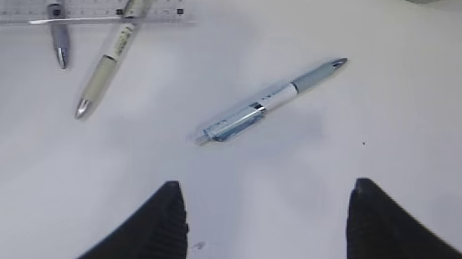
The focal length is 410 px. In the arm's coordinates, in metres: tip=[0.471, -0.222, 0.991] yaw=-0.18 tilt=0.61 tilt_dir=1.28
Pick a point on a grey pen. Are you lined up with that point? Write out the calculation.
Grey pen: at (233, 124)
Going straight down, the gripper lands at: (239, 182)
Gap right in the picture ≈ -0.005 m
Gap up in the picture ≈ 0.046 m
Picture right, in the arm's axes = (cos(yaw), sin(yaw)) = (cos(-0.18), sin(-0.18)) = (0.984, -0.179)
Picture up, in the arm's axes = (-sin(yaw), cos(yaw)) = (0.179, 0.984)
Move = gap right × picture right + gap up × picture up = -0.005 × (0.984, -0.179) + 0.046 × (0.179, 0.984) = (0.003, 0.046) m
Target = tip + move = (0.471, -0.222) + (0.003, 0.046) = (0.474, -0.176) m
Distance to move = √(0.003² + 0.046²) = 0.046 m
Lined up (within 0.02 m)? 0.046 ≥ 0.02, so no
